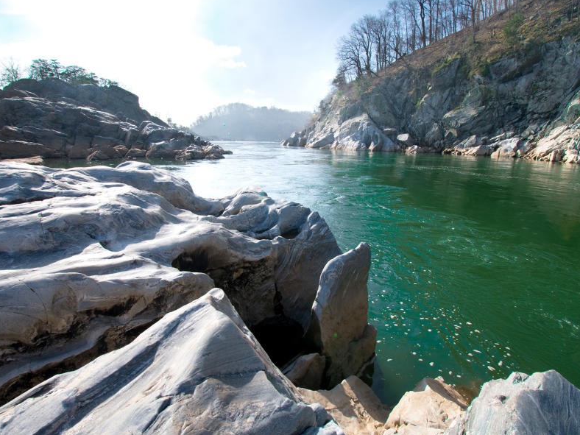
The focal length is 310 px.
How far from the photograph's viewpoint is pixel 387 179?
756 inches

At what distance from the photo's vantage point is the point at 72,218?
349cm

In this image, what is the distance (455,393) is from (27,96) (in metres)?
44.7

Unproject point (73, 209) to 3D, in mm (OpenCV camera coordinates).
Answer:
(-2557, -95, 3641)

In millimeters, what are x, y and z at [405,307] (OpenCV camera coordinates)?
(2193, 1697, 5805)

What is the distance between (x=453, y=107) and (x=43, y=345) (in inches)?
1788

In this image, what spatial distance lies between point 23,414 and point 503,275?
26.6ft

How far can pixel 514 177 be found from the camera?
18.8m

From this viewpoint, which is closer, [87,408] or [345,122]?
[87,408]

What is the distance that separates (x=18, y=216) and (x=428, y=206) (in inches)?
507

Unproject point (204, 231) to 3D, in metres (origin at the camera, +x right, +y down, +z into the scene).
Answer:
(-1.20, 0.20, 4.34)

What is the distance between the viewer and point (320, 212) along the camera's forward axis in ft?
39.4

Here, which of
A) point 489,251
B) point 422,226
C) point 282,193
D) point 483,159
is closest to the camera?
point 489,251

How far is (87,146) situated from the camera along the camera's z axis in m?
29.5

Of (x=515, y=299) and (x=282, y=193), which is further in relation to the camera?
(x=282, y=193)

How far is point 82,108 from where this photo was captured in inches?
1297

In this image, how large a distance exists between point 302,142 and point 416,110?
25525mm

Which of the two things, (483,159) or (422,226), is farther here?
(483,159)

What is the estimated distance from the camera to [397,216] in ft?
37.6

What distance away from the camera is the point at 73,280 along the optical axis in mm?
2663

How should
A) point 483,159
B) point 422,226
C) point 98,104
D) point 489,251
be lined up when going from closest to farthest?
point 489,251 → point 422,226 → point 483,159 → point 98,104

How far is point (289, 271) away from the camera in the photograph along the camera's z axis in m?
5.25

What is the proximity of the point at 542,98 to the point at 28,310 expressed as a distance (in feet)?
139
